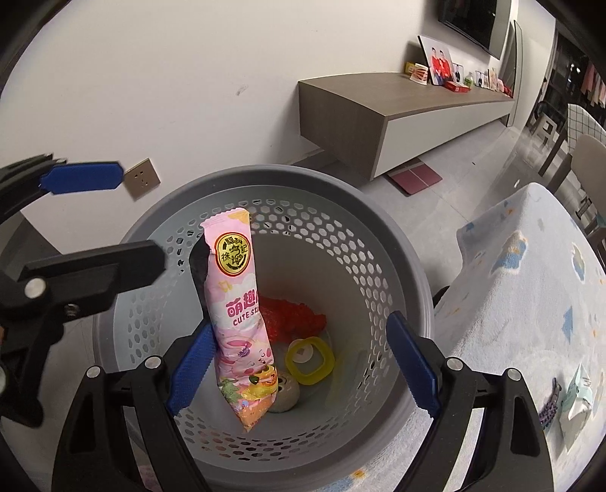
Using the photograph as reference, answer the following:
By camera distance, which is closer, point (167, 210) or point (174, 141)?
point (167, 210)

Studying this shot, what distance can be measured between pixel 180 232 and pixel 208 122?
0.442 metres

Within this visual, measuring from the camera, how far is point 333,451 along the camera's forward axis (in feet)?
0.338

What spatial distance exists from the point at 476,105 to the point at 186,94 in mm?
1160

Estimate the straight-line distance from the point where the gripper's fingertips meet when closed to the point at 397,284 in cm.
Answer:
7.9

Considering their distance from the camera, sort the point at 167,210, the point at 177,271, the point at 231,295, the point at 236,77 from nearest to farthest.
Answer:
the point at 231,295 → the point at 167,210 → the point at 177,271 → the point at 236,77

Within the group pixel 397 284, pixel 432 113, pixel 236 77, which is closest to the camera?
pixel 397 284

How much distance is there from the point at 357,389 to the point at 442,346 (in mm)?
84

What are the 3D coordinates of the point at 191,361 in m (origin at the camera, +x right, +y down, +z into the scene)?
(-0.044, 0.040, 0.076)

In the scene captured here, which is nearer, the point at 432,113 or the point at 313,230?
the point at 313,230

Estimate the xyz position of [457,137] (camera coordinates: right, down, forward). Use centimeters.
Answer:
(101.5, -80.2, 114.6)

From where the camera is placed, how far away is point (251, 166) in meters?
0.197

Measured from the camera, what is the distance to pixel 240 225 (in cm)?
9.7

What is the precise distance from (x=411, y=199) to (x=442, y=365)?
0.866 m

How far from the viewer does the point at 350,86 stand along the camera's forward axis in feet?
1.729

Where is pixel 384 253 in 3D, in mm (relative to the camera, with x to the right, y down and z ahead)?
(63, -4, 176)

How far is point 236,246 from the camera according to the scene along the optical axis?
0.093 meters

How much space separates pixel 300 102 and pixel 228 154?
0.273 metres

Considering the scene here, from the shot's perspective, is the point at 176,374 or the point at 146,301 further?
the point at 146,301

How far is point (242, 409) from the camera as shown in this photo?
0.339 ft

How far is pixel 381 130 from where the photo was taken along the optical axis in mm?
454

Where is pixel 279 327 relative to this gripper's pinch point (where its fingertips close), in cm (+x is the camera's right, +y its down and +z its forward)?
(-3.8, 6.4, 19.6)

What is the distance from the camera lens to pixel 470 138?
1.182 m

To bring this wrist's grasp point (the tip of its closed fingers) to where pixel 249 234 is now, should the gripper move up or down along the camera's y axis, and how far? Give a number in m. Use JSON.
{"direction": "up", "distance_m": 0.047}

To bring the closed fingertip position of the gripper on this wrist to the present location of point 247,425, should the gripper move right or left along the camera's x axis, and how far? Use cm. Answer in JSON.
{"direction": "left", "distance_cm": 3.3}

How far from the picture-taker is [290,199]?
0.726 feet

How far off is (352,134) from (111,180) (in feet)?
1.852
